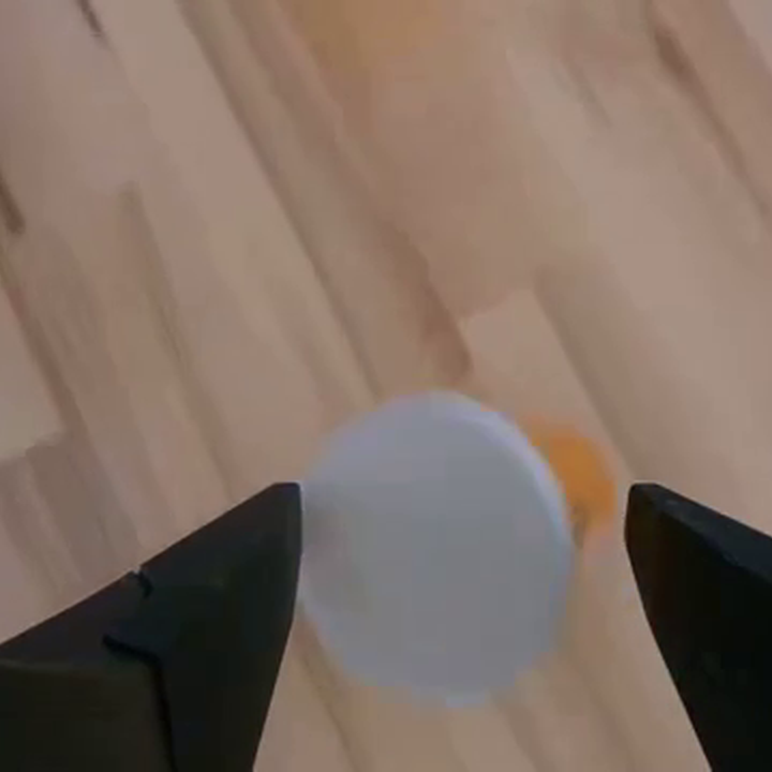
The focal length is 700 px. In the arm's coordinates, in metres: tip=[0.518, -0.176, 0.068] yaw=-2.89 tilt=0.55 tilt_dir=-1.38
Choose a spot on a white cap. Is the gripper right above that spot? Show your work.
White cap: at (438, 545)
Where the gripper would land: (473, 509)
Gap right in the picture ≈ -0.005 m
Gap up in the picture ≈ -0.005 m
Picture right, in the arm's axes = (cos(yaw), sin(yaw)) = (cos(-2.89), sin(-2.89)) = (-0.969, -0.249)
Picture up, in the arm's axes = (-sin(yaw), cos(yaw)) = (0.249, -0.969)
Move = gap right × picture right + gap up × picture up = -0.005 × (-0.969, -0.249) + (-0.005) × (0.249, -0.969) = (0.004, 0.006) m
Goal = tip + move = (0.518, -0.176) + (0.004, 0.006) = (0.522, -0.170) m
Length of the move = √(0.004² + 0.006²) = 0.007 m
Lined up (within 0.02 m)? 0.007 < 0.02, so yes
